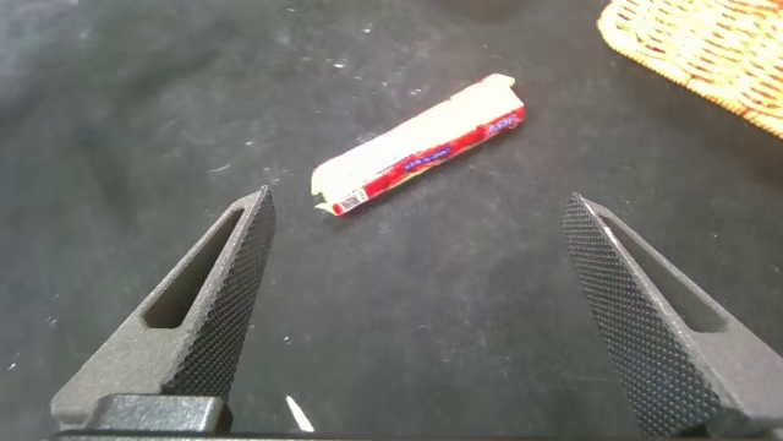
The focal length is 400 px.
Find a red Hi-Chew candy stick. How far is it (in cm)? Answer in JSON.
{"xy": [482, 112], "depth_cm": 22.9}
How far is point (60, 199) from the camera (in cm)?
30.2
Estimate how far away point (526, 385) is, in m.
0.182
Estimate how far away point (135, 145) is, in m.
0.307
